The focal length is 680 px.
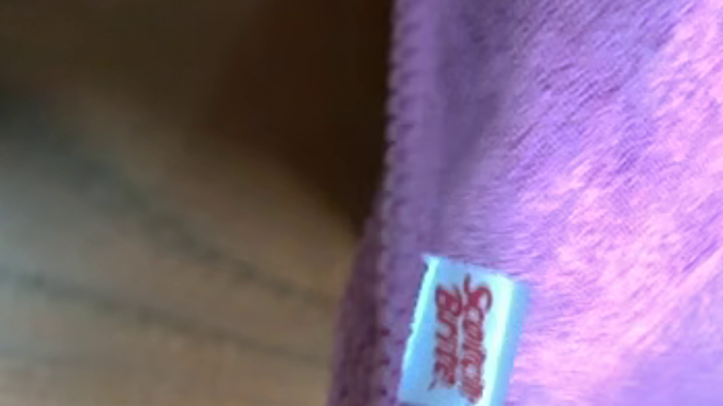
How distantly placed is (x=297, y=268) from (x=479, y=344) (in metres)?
0.044

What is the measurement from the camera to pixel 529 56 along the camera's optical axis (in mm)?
108

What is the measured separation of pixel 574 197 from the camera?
0.129 metres

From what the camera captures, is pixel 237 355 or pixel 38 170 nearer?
pixel 38 170

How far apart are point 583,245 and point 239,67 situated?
82 millimetres

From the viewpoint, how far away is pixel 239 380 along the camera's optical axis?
12.7 cm

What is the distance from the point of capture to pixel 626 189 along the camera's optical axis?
135mm

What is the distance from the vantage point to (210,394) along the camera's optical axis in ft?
0.413

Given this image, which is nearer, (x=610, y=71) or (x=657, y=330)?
(x=610, y=71)

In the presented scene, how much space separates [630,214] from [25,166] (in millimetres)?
113

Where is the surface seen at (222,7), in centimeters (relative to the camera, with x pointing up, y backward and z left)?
(2.4, -8.6, 1.7)

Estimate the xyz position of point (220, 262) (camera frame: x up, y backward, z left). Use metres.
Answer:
(-0.010, -0.108, 0.022)

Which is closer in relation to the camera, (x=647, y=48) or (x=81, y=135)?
(x=81, y=135)

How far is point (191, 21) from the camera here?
0.279 ft

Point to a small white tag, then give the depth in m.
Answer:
(458,340), 0.131 m

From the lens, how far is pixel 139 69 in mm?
85

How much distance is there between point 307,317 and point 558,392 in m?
0.076

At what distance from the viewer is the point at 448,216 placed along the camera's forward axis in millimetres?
117
